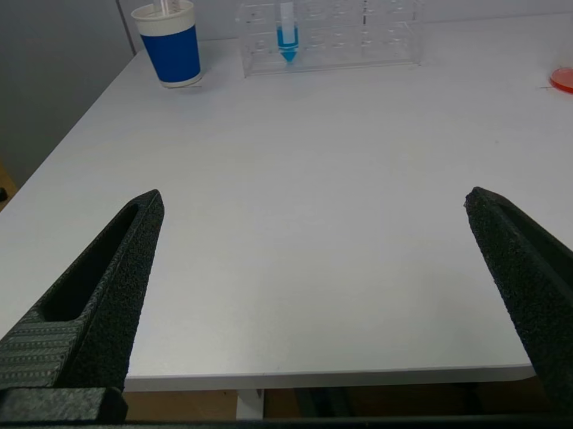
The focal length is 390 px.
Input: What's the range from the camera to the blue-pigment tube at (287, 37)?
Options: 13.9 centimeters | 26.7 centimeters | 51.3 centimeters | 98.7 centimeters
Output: 51.3 centimeters
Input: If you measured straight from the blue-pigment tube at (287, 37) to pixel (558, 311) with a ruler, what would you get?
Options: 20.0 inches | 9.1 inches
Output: 20.0 inches
